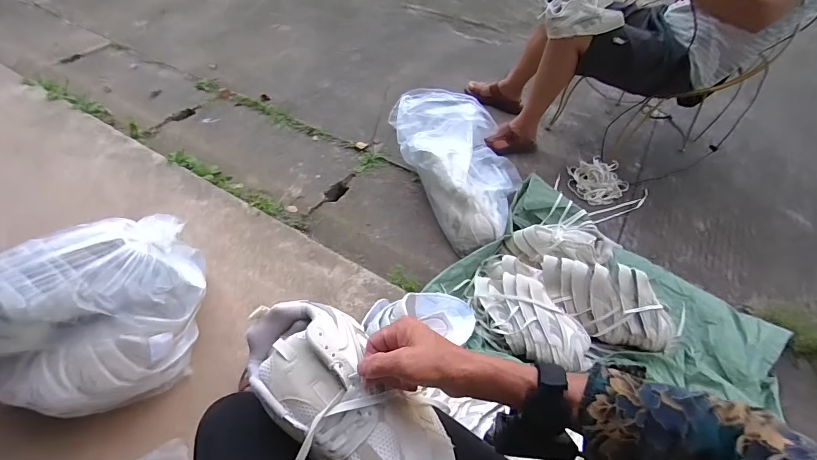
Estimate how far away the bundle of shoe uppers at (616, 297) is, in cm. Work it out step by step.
Edges: (542, 259), (675, 336)
Actual size ≈ 31.3 cm
Size in the image = √((675 − 542)² + (336 − 259)²) = 154 px
Focal length ≈ 380 px
Distance from the camera = focal length × actual size / size in the image = 380 × 31.3 / 154 = 77.2 cm
